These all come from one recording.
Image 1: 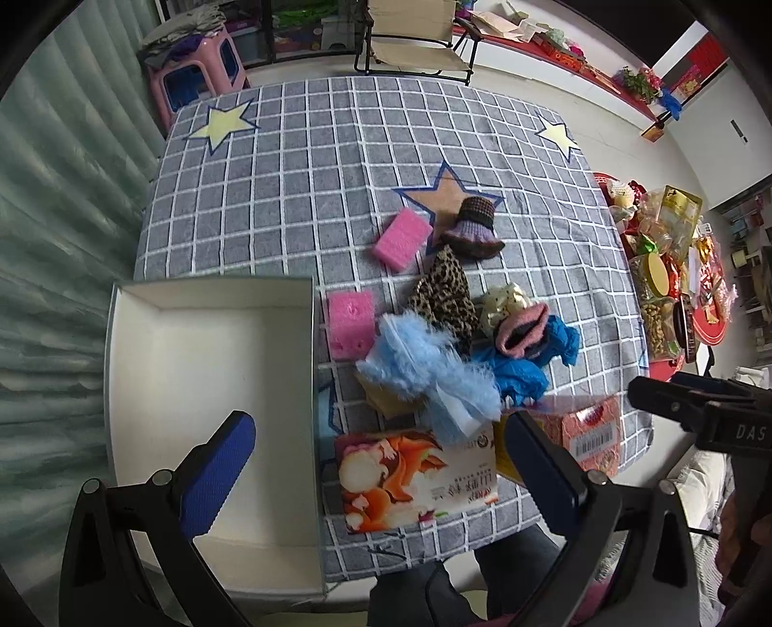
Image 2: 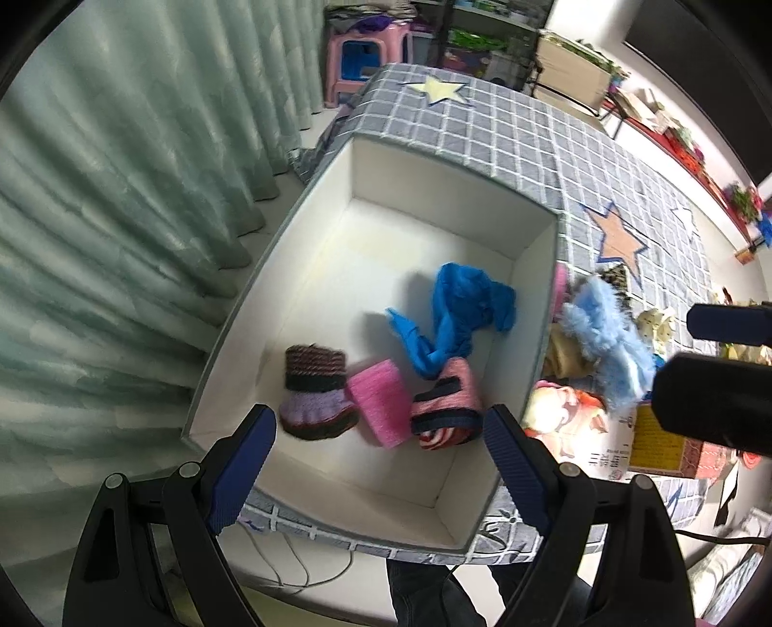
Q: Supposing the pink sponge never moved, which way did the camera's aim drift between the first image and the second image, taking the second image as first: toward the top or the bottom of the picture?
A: The bottom.
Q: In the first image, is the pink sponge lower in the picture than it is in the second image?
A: No.
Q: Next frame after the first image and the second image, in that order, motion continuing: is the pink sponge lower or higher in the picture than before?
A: Lower.
